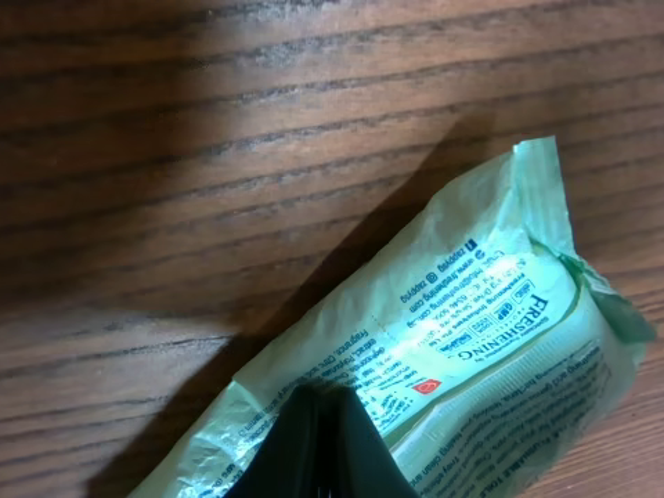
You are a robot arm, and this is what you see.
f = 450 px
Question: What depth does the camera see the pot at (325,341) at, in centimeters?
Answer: Not in view.

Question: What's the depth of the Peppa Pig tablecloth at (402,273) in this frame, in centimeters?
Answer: Not in view.

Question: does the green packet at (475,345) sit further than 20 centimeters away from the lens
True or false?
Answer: False.

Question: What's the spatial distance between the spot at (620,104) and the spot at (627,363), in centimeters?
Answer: 6.0

